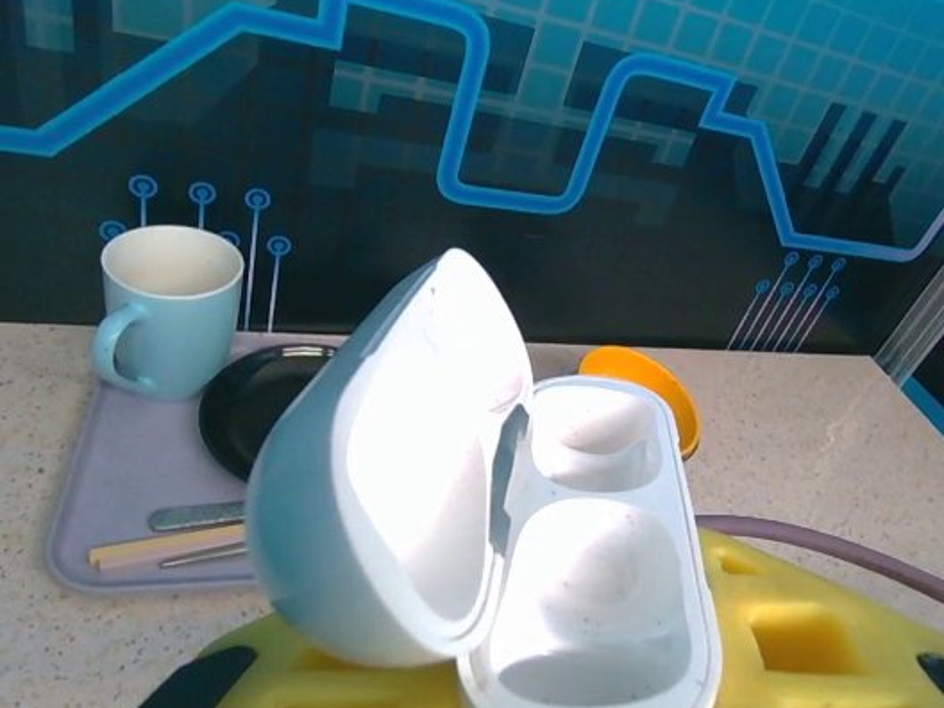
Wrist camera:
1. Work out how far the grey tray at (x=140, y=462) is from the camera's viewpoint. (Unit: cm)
44.5
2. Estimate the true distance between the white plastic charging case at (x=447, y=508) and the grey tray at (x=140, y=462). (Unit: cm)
47.3
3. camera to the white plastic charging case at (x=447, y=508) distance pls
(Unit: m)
0.062
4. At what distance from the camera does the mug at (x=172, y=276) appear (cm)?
48.0
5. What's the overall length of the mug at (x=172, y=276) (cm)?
12.0
